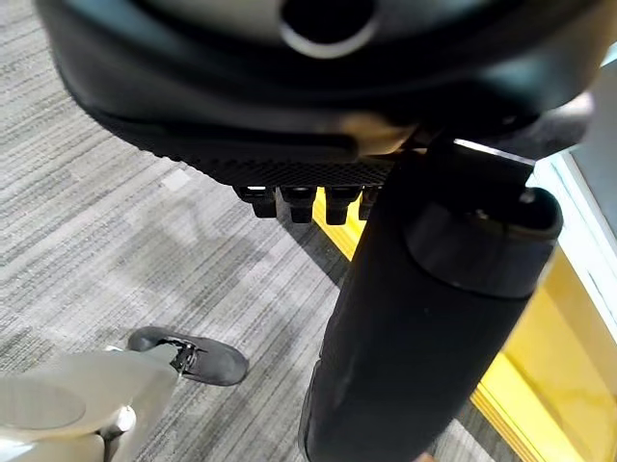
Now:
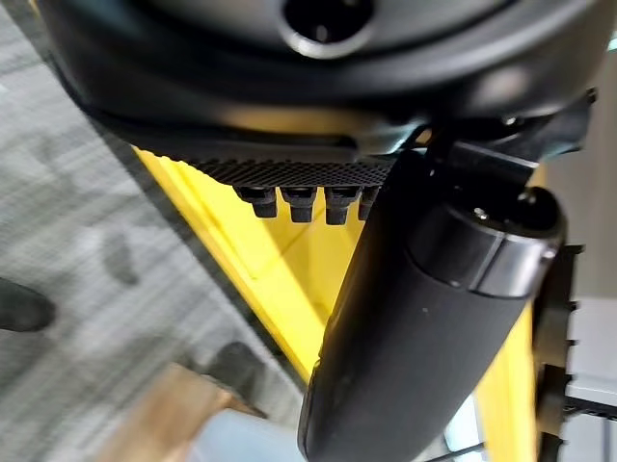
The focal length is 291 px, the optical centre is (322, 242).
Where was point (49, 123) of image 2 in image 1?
[237, 204]
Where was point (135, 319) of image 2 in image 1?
hidden
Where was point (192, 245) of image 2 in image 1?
hidden
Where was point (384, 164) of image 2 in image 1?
on the gripper
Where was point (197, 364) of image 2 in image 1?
hidden
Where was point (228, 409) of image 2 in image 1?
out of view
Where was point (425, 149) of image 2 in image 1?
on the gripper
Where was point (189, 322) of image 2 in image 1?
hidden
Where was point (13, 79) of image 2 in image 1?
hidden
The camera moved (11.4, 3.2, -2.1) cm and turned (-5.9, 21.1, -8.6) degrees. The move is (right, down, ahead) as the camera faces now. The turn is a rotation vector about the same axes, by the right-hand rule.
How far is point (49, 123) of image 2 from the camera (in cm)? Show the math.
Match in image 1: (237, 204)
Lens distortion: small
Corrected for the turn = (237, 204) rotated by (5.9, -21.1, 8.6) degrees = (108, 137)
Parallax in x = 108 - 49 = 59 px
Pixels from centre = 108 - 322 = -214 px
Depth = (focal length * move right - pixels from centre * move ahead) / parallax = (291 * 11.4 - (-214) * (-2.1)) / 59 = (3317.4 - 449.4) / 59 = 2868 / 59 = 48.6 cm
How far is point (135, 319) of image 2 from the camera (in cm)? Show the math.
Match in image 1: hidden, so can't triangulate
Estimated depth ~ 56.4 cm
